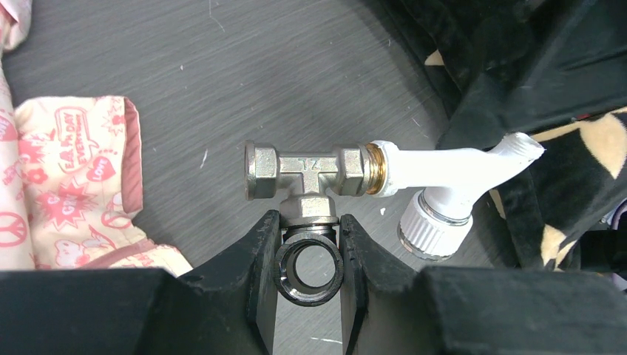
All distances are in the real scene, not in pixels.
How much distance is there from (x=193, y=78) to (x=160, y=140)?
9.2cm

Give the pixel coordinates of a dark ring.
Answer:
[309,272]

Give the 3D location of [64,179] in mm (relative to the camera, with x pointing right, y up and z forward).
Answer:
(-252, 0, 321)

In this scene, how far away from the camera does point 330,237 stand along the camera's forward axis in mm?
129

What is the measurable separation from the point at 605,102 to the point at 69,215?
1.284 ft

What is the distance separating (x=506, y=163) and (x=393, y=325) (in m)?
0.15

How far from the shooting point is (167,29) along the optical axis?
40.6 cm

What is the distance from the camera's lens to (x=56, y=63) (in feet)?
1.17

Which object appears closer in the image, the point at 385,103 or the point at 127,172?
the point at 127,172

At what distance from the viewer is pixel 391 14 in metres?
0.50

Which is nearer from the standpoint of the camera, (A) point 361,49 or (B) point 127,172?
(B) point 127,172

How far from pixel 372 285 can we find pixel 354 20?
20.20 inches

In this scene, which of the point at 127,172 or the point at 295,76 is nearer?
the point at 127,172

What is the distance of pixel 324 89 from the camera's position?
0.45 metres

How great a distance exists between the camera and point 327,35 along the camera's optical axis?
1.562ft

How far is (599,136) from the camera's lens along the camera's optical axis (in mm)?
372

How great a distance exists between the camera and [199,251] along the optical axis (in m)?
0.36

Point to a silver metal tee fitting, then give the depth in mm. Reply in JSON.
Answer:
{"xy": [307, 168], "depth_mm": 135}

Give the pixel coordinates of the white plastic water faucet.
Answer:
(451,174)

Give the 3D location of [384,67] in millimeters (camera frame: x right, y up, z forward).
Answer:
(110, 173, 493)
